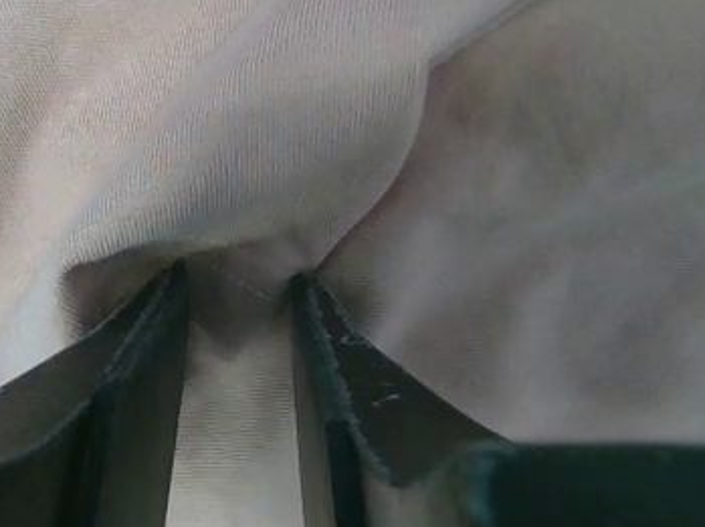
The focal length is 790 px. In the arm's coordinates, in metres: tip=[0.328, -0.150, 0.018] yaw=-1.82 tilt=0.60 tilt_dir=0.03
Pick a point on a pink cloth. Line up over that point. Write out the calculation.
Pink cloth: at (134, 11)
Going straight down, the gripper lands at: (238, 290)
Offset right in the picture ~ -0.017 m
Offset up in the picture ~ 0.051 m
Picture right, in the arm's axes = (cos(yaw), sin(yaw)) = (cos(-1.82), sin(-1.82)) = (-0.247, -0.969)
Picture up, in the arm's axes = (-sin(yaw), cos(yaw)) = (0.969, -0.247)
Move = offset right * picture right + offset up * picture up = -0.017 * (-0.247, -0.969) + 0.051 * (0.969, -0.247) = (0.054, 0.004) m
Target = tip + move = (0.328, -0.150) + (0.054, 0.004) = (0.382, -0.146) m
Length of the move = sqrt(0.054**2 + 0.004**2) = 0.054 m
Lined up already (within 0.02 m)? 0.054 >= 0.02, so no
